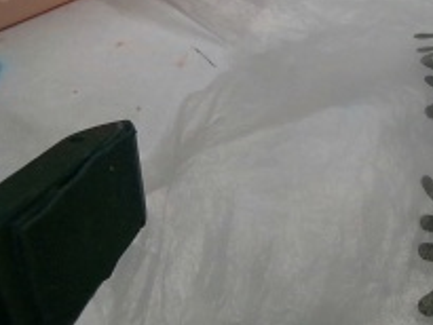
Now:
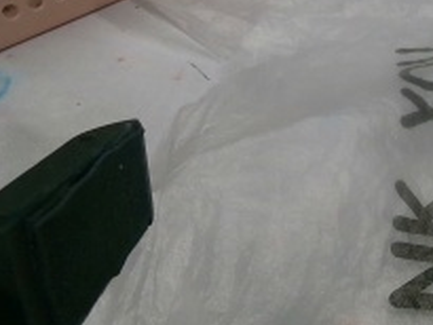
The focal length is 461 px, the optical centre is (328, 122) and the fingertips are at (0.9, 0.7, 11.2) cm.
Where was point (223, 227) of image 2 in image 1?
[236, 228]
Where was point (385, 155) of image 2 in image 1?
[410, 148]
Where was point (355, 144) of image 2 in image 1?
[378, 136]
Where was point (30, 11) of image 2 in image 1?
out of view
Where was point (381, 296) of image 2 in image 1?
[409, 303]
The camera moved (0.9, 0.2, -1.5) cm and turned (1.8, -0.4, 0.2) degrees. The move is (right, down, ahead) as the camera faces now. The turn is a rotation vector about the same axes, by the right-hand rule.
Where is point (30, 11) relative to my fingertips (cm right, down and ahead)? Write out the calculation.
Same point in image 1: out of view, so can't triangulate
Depth by eye ~ 28.2 cm
Right of the camera ~ -18.4 cm
Down from the camera ~ -6.8 cm
Offset = (right, down, depth) - fingertips = (-18.4, -6.8, 28.2) - (0.9, 0.7, 11.2) = (-19.3, -7.5, 17.0) cm
Between the fingers? no
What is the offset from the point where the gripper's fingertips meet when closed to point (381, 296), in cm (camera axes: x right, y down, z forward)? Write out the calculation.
Same point in image 1: (409, 303)
Lens distortion: small
With the camera's turn undone = (409, 303) rotated by (-1.8, 0.4, -0.2) degrees = (414, 320)
Shift in x = 414 - 381 = 33 px
Pixels from centre = 414 - 328 = 86 px
Depth = (focal length * move right - pixels from centre * move ahead) / shift = (461 * 0.9 - 86 * (-1.5)) / 33 = (414.9 - (-129)) / 33 = 543.9 / 33 = 16.5 cm
Right of the camera = (x - centre x) * depth / focal length = (381 - 328) * 16.5 / 461 = 1.9 cm
Down from the camera = (y - centre y) * depth / focal length = (296 - 122) * 16.5 / 461 = 6.2 cm
Offset = (right, down, depth) - fingertips = (1.9, 6.2, 16.5) - (0.9, 0.7, 11.2) = (1.0, 5.5, 5.3) cm
Between the fingers? no
